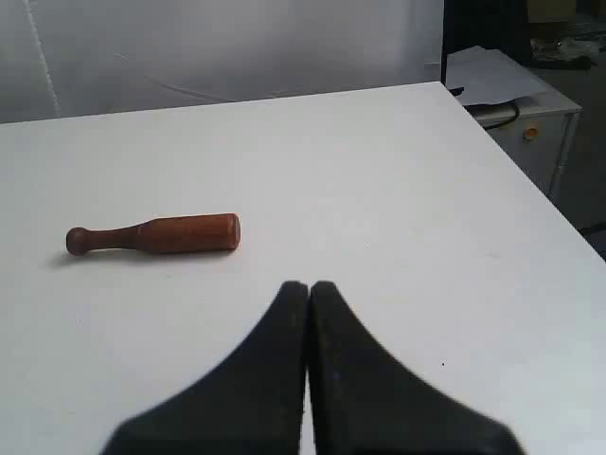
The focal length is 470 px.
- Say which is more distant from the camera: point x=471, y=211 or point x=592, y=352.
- Point x=471, y=211.
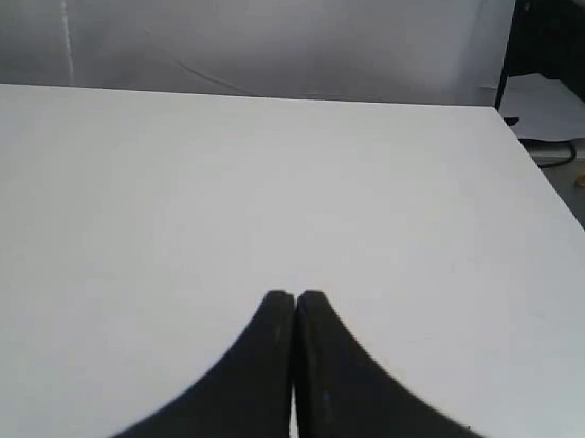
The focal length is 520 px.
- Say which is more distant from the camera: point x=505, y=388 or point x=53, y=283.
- Point x=53, y=283.
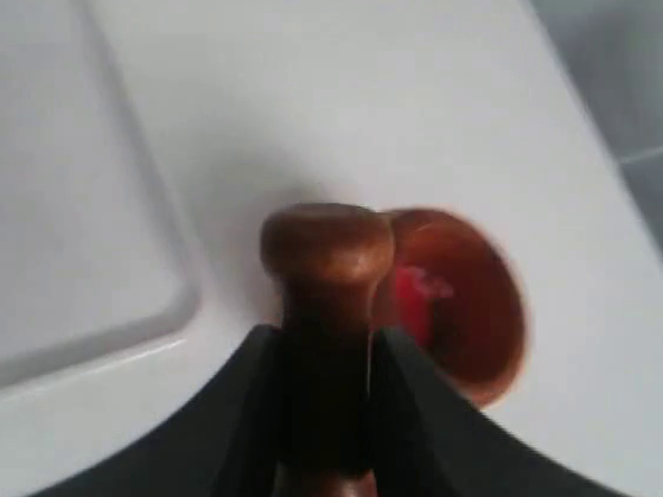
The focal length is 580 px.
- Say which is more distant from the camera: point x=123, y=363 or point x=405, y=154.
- Point x=405, y=154.
